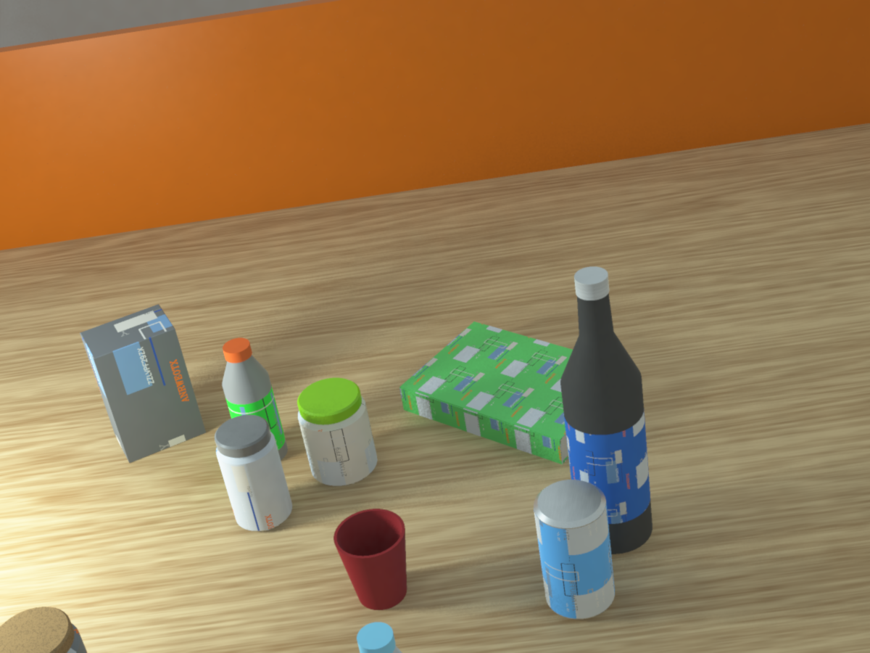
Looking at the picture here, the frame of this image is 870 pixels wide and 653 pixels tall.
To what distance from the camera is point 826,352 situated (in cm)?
154.9

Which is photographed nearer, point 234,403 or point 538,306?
point 234,403

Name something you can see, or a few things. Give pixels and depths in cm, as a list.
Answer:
- bottle [251,389]: 146.4 cm
- cup [378,570]: 126.6 cm

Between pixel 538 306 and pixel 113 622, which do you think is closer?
pixel 113 622

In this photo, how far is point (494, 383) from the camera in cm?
153.4

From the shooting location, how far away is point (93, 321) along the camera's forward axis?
72.87 inches

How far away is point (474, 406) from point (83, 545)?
45.4 cm

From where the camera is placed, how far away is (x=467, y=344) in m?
1.61

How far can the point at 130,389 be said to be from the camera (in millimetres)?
1520

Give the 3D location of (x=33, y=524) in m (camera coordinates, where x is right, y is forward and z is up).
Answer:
(-0.449, 1.494, -0.221)

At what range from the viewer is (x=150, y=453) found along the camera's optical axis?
1.57m

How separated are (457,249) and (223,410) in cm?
43.3

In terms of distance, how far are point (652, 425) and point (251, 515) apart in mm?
449

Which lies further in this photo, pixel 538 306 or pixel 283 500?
pixel 538 306

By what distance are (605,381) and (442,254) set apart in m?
0.68

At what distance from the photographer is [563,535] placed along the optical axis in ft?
3.92

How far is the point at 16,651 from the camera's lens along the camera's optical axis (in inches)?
46.35

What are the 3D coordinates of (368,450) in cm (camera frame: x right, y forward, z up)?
(-7.3, 146.3, -13.6)
